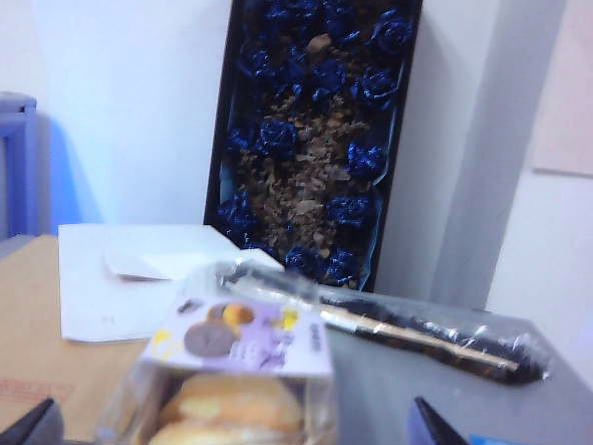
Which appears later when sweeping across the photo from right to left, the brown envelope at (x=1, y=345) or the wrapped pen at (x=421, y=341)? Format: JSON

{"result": "the brown envelope"}

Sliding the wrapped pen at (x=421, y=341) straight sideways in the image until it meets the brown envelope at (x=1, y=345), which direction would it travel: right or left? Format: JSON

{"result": "left"}

